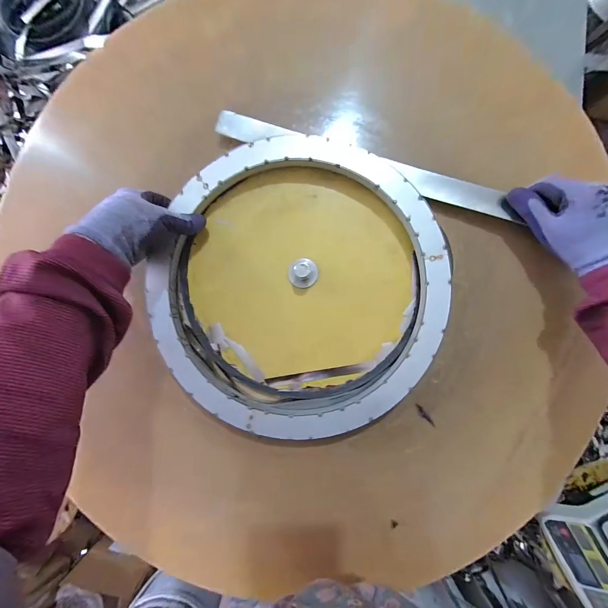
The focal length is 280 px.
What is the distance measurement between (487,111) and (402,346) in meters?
0.328

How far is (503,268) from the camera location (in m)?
0.360

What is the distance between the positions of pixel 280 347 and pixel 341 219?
18.1 centimetres

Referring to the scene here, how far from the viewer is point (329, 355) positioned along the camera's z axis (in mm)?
359

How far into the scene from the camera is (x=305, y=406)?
340mm

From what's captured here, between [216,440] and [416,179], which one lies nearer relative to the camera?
[416,179]

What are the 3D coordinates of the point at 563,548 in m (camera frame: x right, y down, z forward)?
(0.612, 0.578, 0.661)

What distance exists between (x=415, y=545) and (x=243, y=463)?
0.795 feet

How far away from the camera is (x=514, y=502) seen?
0.352m

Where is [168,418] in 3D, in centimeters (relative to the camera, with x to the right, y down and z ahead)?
(-18.7, 15.8, 38.5)

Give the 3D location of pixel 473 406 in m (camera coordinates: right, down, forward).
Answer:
(0.218, 0.131, 0.360)

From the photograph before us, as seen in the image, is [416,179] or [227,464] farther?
[227,464]

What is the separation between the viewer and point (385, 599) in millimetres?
240

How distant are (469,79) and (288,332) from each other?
1.297 feet

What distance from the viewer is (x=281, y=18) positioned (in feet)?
1.185

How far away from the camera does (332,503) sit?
364 millimetres

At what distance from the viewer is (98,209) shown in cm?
26.0

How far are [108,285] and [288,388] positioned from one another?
0.221 m

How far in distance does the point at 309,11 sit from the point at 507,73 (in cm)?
26.2

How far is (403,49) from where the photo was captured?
35.8cm
